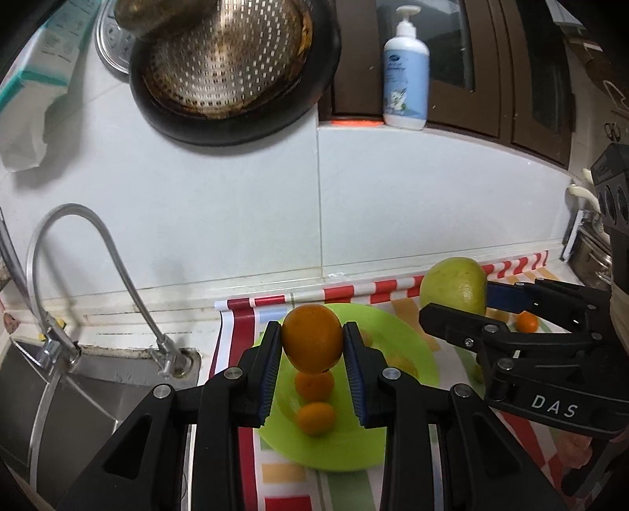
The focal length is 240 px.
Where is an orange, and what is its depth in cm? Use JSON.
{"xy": [311, 329], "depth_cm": 10.7}
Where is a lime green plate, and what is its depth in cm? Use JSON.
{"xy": [350, 447], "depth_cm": 17.8}
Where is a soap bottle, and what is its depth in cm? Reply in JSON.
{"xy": [411, 109], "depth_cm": 23.5}
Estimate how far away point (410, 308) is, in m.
0.343
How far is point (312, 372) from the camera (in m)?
0.110
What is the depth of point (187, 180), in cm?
24.3
